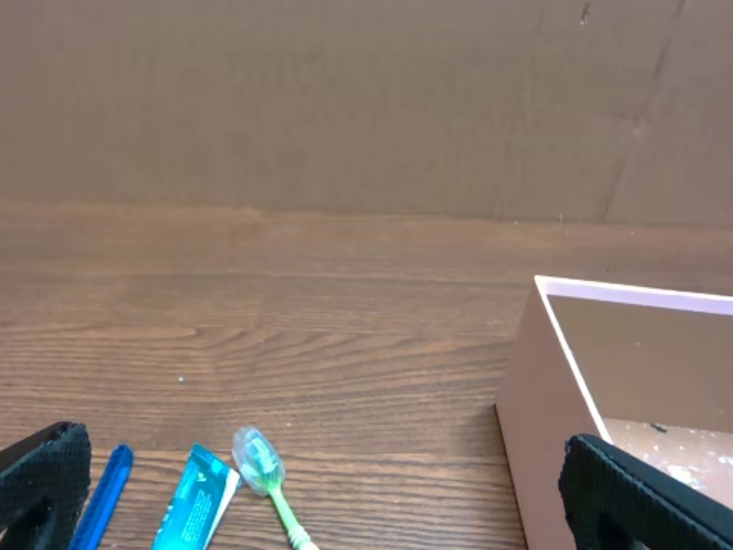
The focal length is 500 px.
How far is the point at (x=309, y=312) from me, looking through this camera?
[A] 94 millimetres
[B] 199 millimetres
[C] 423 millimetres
[C] 423 millimetres

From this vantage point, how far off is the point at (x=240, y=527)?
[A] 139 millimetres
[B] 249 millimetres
[B] 249 millimetres

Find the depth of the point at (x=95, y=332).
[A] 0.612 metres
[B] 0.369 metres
[B] 0.369 metres

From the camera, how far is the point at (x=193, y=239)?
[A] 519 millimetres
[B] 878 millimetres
[A] 519 millimetres

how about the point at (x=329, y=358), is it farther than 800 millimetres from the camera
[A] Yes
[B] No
[B] No

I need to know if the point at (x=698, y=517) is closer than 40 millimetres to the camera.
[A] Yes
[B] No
[B] No

